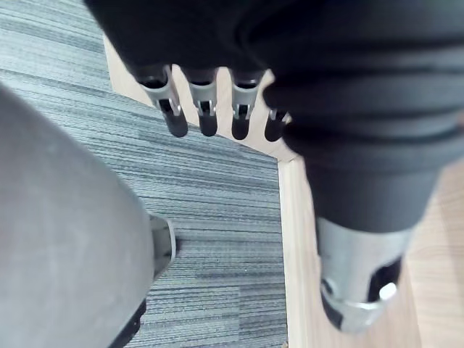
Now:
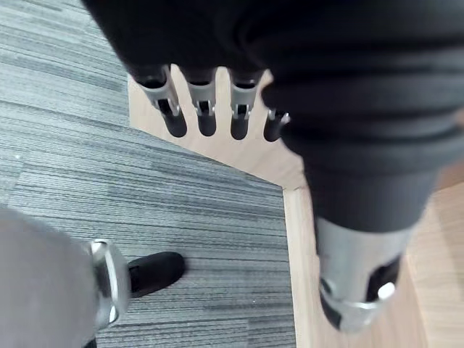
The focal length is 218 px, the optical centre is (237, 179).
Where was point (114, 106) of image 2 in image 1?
[96, 69]
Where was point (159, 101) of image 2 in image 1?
on the gripper
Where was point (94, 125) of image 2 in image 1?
[76, 91]
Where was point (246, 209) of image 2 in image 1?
[240, 181]
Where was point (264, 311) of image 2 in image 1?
[256, 279]
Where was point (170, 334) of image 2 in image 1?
[163, 300]
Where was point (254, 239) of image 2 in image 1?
[247, 211]
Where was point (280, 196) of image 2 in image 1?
[275, 168]
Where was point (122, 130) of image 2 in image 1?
[106, 96]
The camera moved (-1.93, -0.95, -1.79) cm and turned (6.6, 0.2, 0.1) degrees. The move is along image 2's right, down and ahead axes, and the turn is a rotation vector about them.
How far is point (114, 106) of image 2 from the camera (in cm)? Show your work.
Same point in image 1: (96, 69)
Lens distortion: small
Without the rotation = (96, 69) rotated by (-6.6, -0.2, -0.1) degrees = (102, 99)
Parallax in x = 102 - 114 = -12 px
Pixels from centre = 102 - 237 = -135 px
Depth = (focal length * move right - pixels from centre * move ahead) / parallax = (218 * (-1.93) - (-135) * (-1.79)) / (-12) = (-420.74 - 241.65) / (-12) = -662.39 / (-12) = 55.2 cm
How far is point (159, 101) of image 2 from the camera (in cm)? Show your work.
Same point in image 1: it moves with the camera, so can't triangulate
Depth: about 11.6 cm
